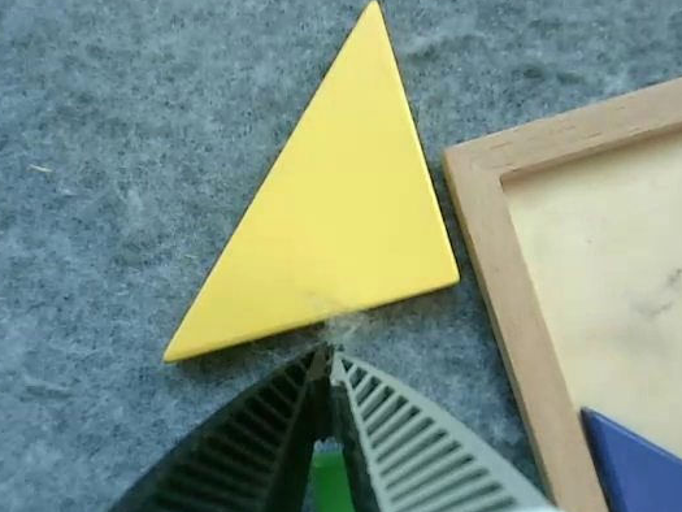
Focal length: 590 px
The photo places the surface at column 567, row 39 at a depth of 14.0 centimeters.
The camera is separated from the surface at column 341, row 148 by 13.2 centimeters.
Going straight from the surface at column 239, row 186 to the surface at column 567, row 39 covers 8.5 centimeters.
